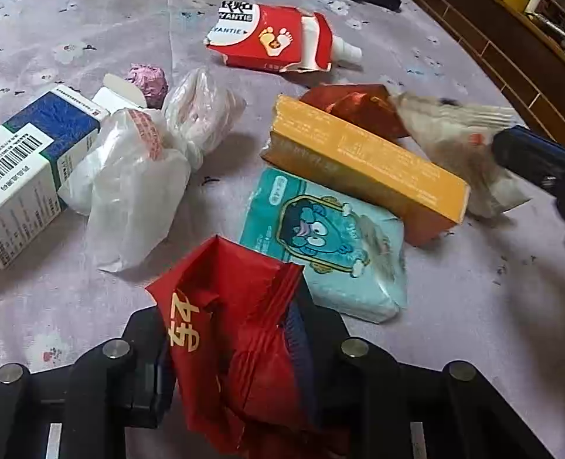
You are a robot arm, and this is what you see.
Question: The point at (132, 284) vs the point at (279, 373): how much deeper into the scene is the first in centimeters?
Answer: approximately 4.5cm

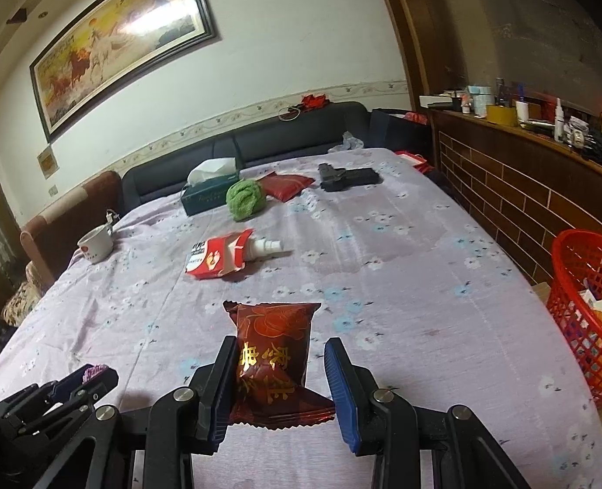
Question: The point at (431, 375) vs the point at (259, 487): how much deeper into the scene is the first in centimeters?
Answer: approximately 4.8cm

